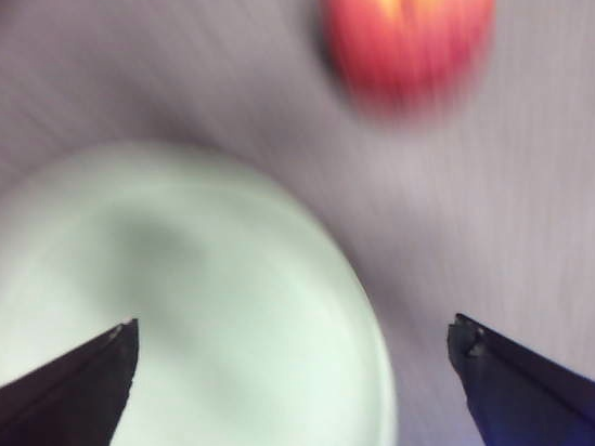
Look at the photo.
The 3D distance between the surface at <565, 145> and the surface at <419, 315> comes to 10 centimetres.
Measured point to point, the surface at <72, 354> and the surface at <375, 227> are 16 centimetres apart.
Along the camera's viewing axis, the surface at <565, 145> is 22 centimetres out.
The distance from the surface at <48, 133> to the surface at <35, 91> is 3 centimetres.
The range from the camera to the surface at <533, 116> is 22 centimetres.
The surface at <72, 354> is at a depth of 9 centimetres.
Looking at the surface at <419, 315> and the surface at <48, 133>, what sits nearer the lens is the surface at <419, 315>.
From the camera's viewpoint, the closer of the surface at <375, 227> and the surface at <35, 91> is the surface at <375, 227>.
